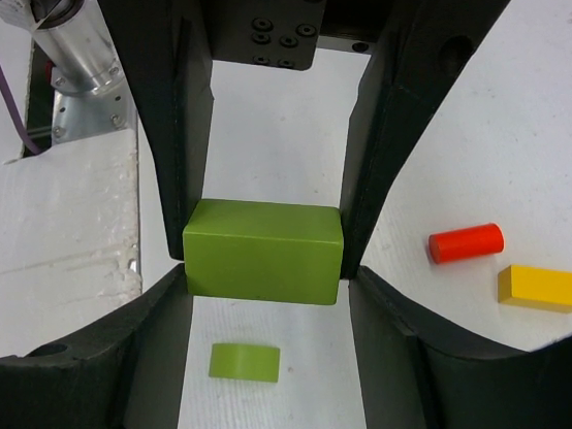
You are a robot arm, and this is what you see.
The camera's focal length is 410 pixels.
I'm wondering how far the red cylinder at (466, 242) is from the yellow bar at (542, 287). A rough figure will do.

6 centimetres

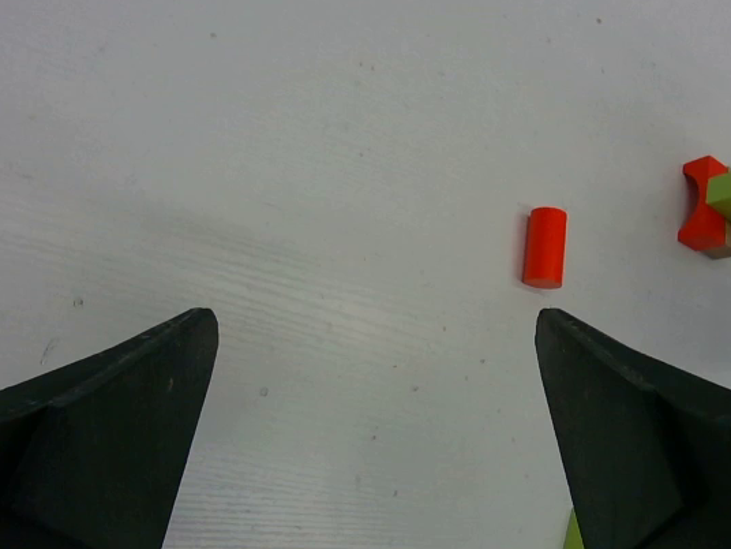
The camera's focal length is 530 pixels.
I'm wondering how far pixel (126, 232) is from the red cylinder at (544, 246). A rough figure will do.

24 centimetres

